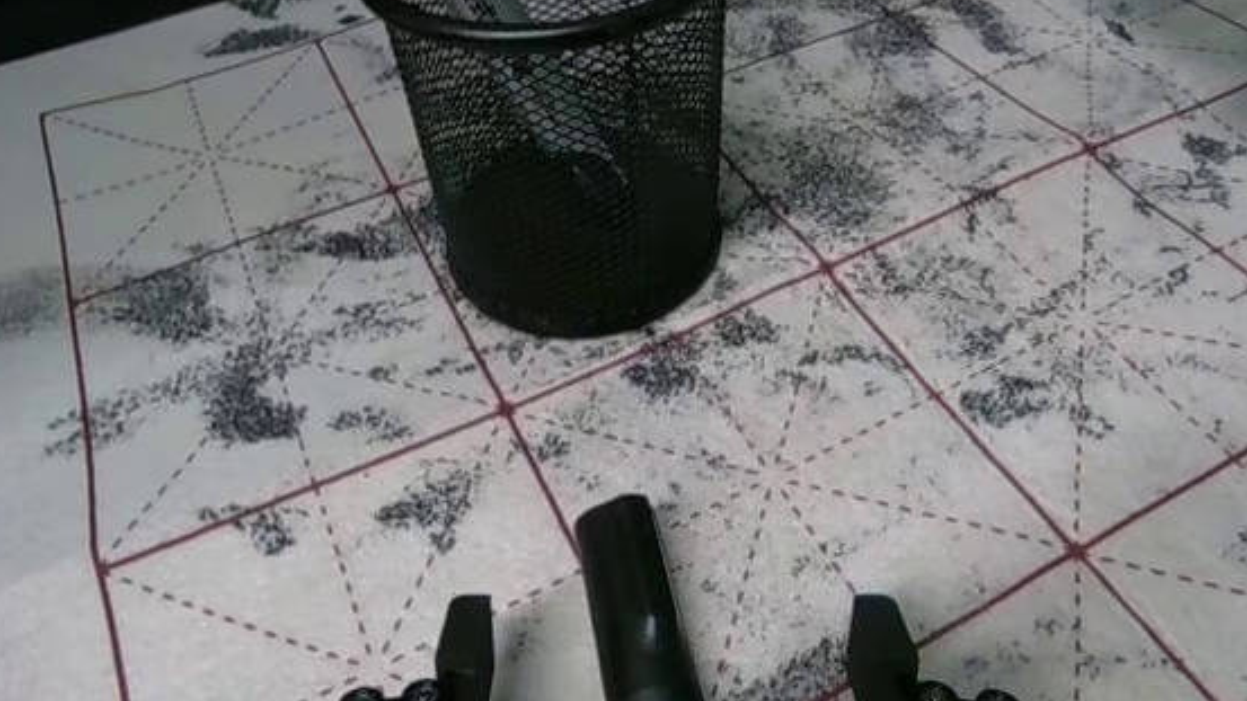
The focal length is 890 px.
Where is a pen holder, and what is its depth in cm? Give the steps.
Location: (569, 127)
Edge pixels: (403, 75), (719, 104)
Size in pixels = sqrt((719 - 403)^2 + (104 - 75)^2) = 317 px
True size ≈ 7.6 cm
Depth = focal length * true size / size in pixels = 890 * 7.6 / 317 = 21.3 cm
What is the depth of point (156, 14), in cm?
37.2
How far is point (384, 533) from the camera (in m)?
0.215
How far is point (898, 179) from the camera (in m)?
0.285
